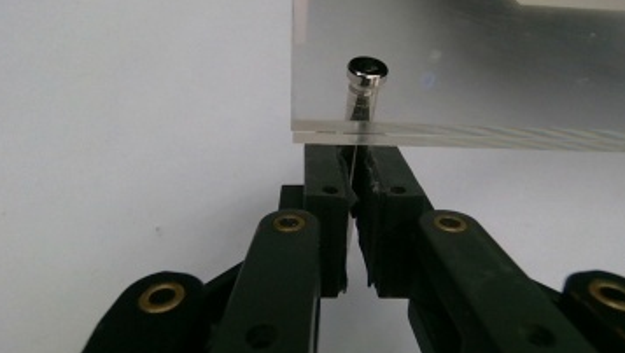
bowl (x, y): no bowl in this image
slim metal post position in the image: 359,102
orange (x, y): not in frame
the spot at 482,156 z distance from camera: 6.0 in
